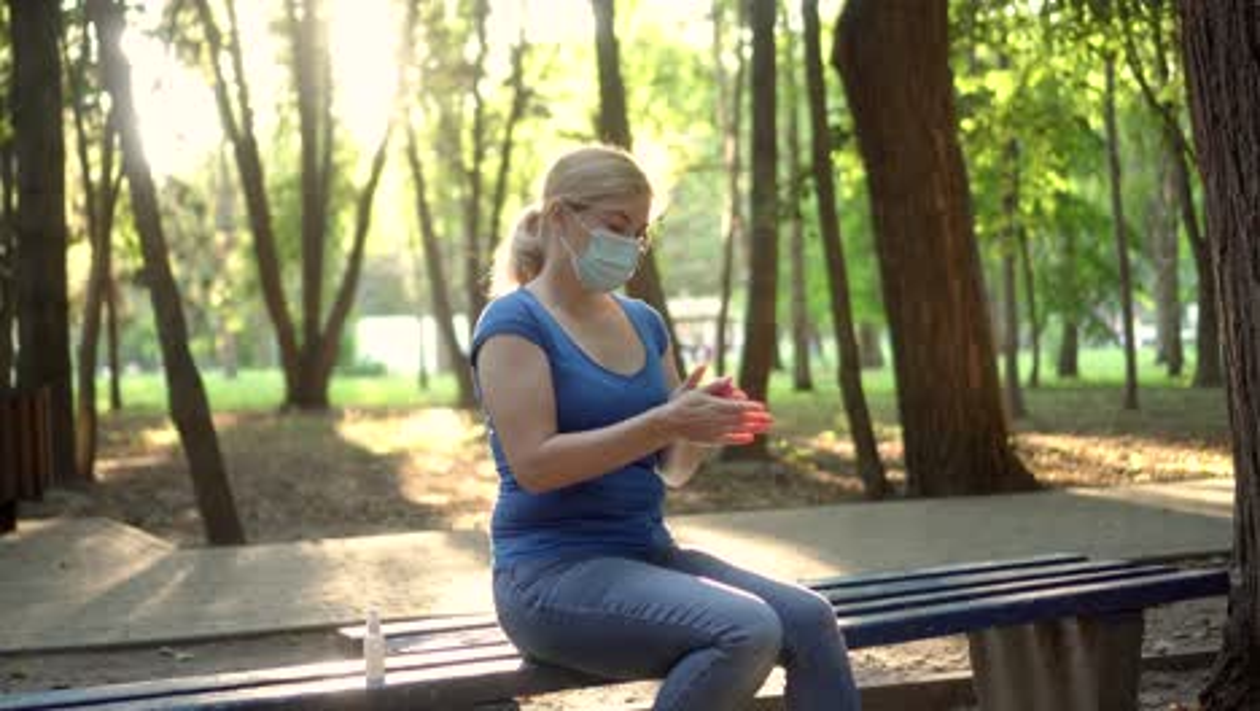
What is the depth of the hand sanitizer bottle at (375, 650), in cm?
408.6
